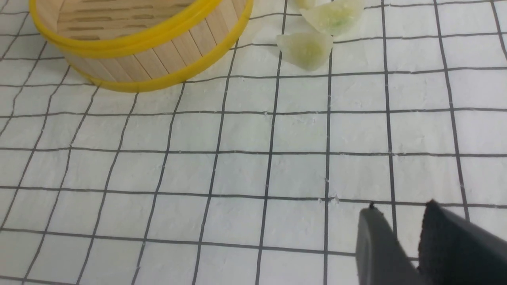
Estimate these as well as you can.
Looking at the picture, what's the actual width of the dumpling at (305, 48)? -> 33 millimeters.
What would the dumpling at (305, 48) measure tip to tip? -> 46 millimeters.
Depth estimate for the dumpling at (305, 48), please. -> 331 millimeters.
